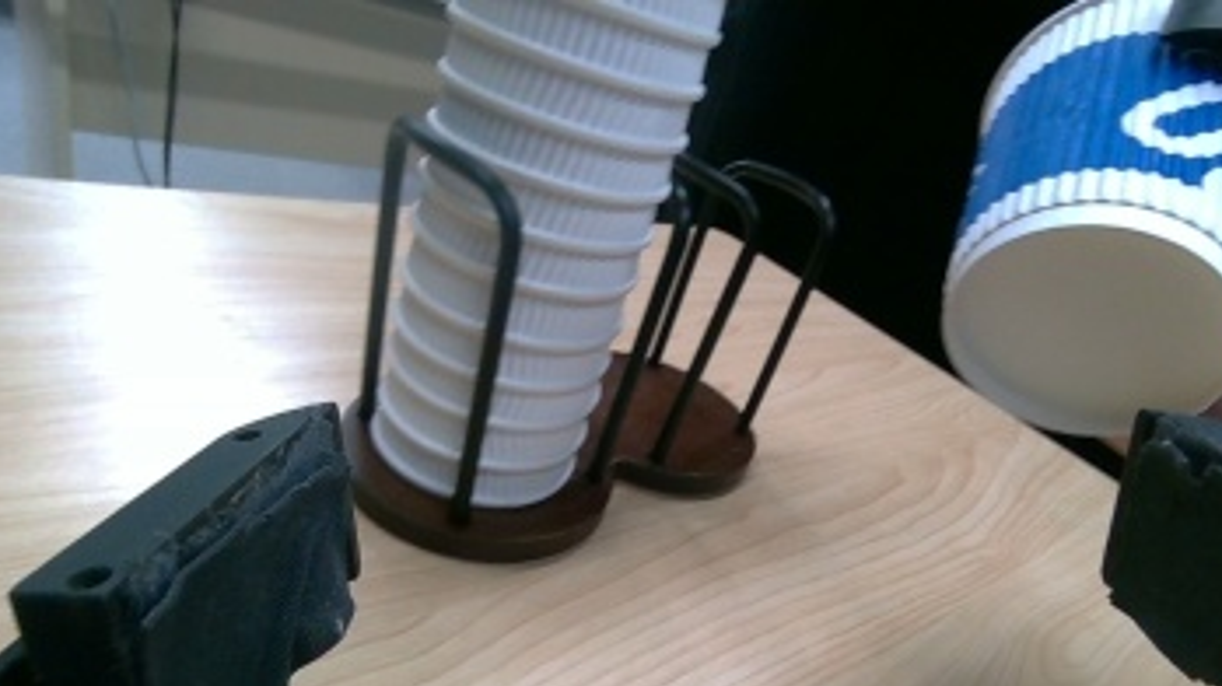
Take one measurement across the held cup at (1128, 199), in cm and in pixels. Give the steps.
Actual size ≈ 8.3 cm
Edges: (1064, 433), (1171, 49)
Apparent size = √((1171 − 1064)² + (433 − 49)²) = 399 px
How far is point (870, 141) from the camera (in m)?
1.15
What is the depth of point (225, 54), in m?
1.31
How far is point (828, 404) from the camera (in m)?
0.48
